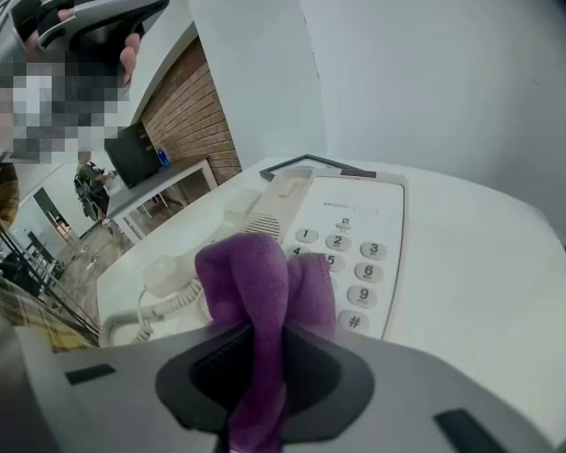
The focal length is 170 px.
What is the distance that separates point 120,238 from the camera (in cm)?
228.3

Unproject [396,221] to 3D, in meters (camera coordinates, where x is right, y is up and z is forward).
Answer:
(0.098, 0.005, 0.131)

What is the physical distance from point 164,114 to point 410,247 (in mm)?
1865

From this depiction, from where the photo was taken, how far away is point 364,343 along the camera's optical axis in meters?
0.06

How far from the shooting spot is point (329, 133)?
41.0 centimetres

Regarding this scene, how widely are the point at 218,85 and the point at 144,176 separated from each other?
128.0cm

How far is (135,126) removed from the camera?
1.04 m

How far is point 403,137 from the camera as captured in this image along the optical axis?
42.0 centimetres

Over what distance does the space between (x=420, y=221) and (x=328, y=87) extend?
36.8 centimetres

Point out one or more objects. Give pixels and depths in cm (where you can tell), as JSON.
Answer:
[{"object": "keypad", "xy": [352, 262], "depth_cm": 12.2}, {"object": "coiled cord", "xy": [148, 311]}, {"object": "purple cloth", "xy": [264, 288], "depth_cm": 9.3}]

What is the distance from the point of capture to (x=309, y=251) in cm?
13.8

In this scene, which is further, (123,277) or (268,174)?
(268,174)

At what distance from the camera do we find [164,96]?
97.0 centimetres

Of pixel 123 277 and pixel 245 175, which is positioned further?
pixel 245 175

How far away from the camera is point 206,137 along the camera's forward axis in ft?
3.42

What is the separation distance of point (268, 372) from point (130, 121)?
8.755 ft

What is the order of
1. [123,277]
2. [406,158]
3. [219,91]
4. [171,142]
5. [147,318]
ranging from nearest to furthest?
[147,318], [123,277], [406,158], [219,91], [171,142]

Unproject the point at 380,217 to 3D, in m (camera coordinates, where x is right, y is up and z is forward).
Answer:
(0.087, 0.009, 0.138)
